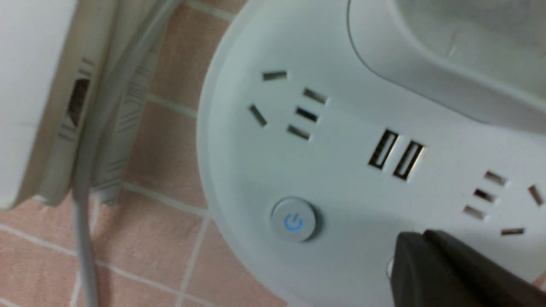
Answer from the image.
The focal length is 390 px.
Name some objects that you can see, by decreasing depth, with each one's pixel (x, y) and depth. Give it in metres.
1. gray cable: [149, 29]; 0.147 m
2. white round power strip: [313, 163]; 0.127 m

